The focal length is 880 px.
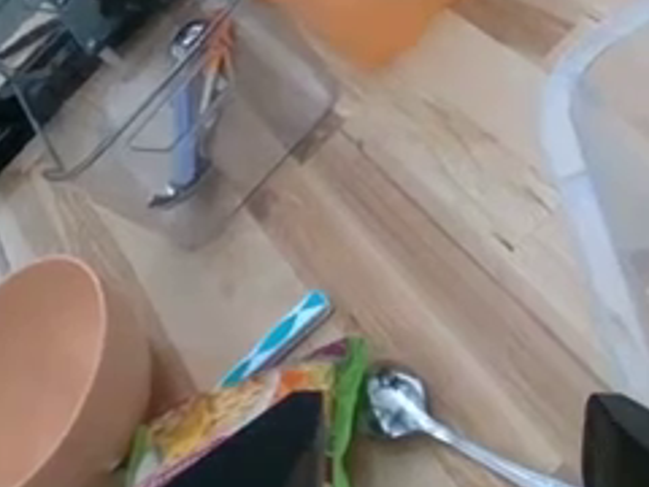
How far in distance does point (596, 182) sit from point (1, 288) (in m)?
0.408

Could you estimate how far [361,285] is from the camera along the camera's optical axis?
0.475 meters

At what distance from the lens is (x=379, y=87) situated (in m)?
0.542

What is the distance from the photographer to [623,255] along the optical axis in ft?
0.743

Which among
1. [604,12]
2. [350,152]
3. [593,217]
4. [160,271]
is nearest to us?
[593,217]

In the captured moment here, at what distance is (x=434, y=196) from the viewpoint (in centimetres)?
47.6

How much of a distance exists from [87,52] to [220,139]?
0.669 feet

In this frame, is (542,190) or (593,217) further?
(542,190)

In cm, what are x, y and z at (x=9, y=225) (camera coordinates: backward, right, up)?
(-72.7, -25.4, 1.4)

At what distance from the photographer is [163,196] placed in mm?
616

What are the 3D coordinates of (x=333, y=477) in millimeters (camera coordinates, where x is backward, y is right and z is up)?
(-385, 5, -103)

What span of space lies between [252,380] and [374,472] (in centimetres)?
7.7

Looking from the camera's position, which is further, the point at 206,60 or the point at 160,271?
the point at 206,60

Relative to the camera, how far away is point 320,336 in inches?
18.56

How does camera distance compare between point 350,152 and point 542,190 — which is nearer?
point 542,190

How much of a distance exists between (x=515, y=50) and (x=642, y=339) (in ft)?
1.027

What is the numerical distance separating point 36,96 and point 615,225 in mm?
641

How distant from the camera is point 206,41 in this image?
0.682 metres

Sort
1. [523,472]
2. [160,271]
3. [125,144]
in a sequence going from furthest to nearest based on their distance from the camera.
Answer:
[125,144] → [160,271] → [523,472]

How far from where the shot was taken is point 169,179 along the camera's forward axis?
62.2 cm

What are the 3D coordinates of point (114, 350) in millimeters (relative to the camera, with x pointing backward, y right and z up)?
(-466, -109, -56)

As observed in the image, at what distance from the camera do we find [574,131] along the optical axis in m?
0.251

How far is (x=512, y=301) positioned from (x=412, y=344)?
0.182ft
